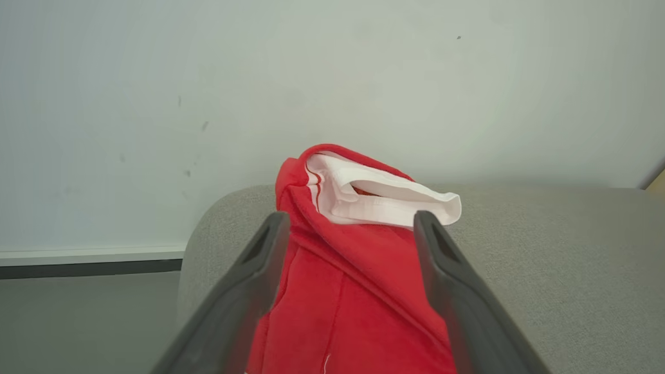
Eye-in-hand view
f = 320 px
Q: Check whether point x=166, y=21 lies at a greater depth than point x=385, y=60.
A: no
Q: Check whether point x=436, y=151 lies at a greater depth than point x=507, y=8.
A: yes
Q: Check whether point x=199, y=357 lies at a greater depth than point x=530, y=11.
A: no
Q: Tell me the distance from the camera to point x=244, y=279.
A: 8.1 centimeters
